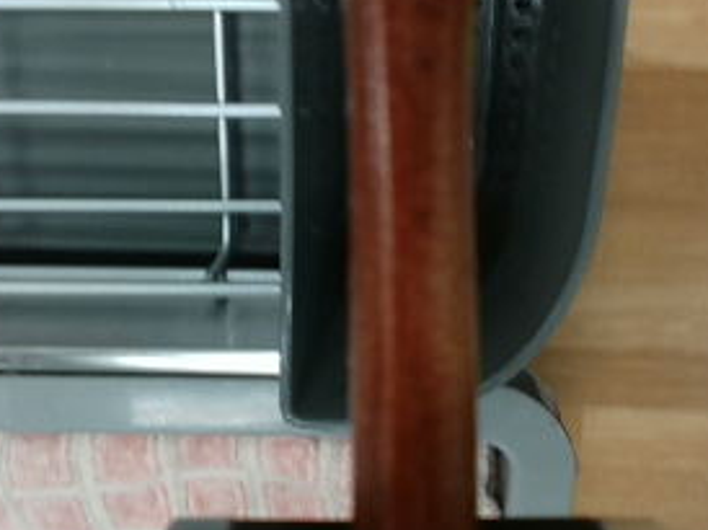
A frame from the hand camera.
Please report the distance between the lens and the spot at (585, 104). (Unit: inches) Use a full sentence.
The depth at the spot at (585, 104) is 5.5 in.

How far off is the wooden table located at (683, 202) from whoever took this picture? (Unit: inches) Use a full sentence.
The wooden table located at (683, 202) appears at a camera distance of 11.4 in.

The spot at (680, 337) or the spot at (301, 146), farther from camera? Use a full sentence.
Between the spot at (680, 337) and the spot at (301, 146), the greater distance from the camera belongs to the spot at (680, 337).

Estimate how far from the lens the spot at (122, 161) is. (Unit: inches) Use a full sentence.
The spot at (122, 161) appears at a camera distance of 10.1 in.

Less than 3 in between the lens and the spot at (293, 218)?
no

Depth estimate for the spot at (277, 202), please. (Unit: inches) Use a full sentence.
The image puts the spot at (277, 202) at a depth of 9.6 in.

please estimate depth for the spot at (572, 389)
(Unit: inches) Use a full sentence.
The depth of the spot at (572, 389) is 12.4 in.

